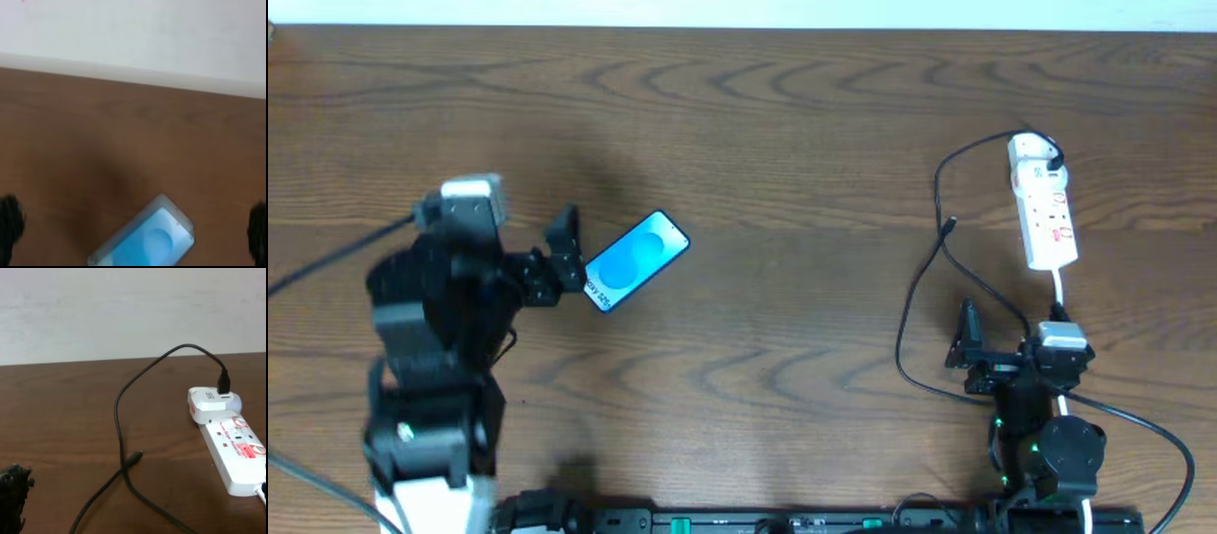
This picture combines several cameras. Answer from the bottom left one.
Operator: What is the depth gap between the gripper fingertips and the small white adapter located at <214, 404>, along the approach direction only?
Robot: 9.0 inches
Operator: Which way to the small white adapter located at <214, 404> from the tool tip, left or right?
Robot: right
